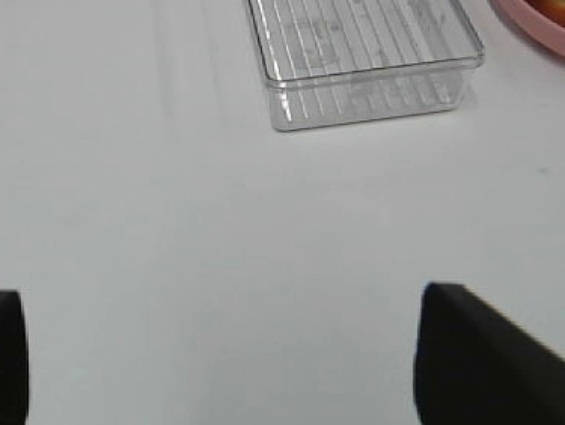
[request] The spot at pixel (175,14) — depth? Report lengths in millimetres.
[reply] 540
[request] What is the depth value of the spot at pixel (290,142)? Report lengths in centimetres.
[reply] 47.0
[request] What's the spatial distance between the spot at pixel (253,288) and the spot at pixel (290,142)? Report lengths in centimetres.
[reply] 10.7
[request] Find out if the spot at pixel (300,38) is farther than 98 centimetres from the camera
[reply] No
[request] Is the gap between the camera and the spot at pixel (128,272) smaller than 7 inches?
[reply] No
